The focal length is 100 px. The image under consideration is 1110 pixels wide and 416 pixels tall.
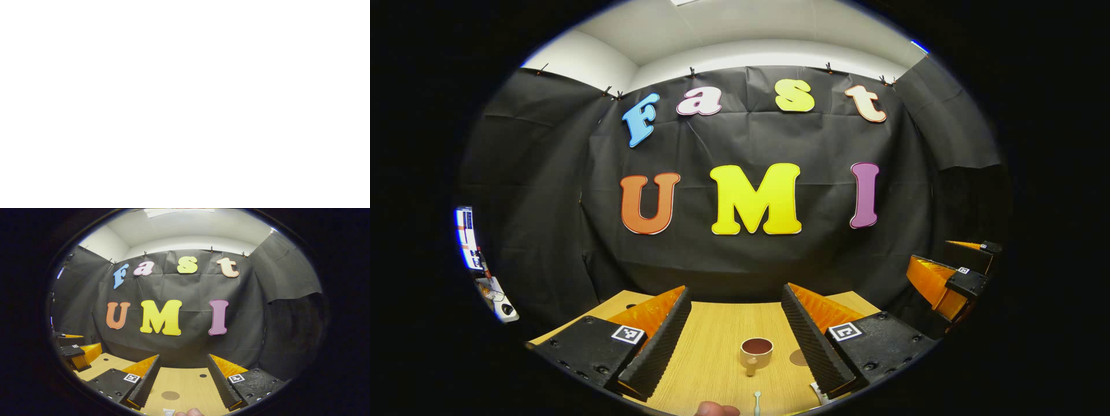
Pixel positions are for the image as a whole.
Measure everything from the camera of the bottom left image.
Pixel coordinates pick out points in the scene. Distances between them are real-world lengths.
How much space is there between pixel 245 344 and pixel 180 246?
137.2 cm

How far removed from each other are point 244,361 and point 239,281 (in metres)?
0.802

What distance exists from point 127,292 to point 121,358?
0.689 meters

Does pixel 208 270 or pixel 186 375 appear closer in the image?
pixel 186 375

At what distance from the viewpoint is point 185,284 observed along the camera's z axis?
0.690m

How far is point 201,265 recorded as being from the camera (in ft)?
2.353

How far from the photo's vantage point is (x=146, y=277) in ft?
2.291

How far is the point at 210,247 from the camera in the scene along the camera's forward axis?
31.83 inches

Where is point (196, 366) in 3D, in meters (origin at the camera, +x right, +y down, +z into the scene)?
(0.086, 0.469, 0.628)

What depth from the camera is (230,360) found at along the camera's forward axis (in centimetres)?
59.6

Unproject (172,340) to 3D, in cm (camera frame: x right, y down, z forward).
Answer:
(-9.8, 21.1, 63.1)

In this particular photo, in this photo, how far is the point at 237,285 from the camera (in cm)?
65.5

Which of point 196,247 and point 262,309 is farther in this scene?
point 196,247

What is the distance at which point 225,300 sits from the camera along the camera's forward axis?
65.0cm

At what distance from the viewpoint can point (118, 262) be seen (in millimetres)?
724

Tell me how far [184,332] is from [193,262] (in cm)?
70.3

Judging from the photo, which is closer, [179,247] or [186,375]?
[186,375]
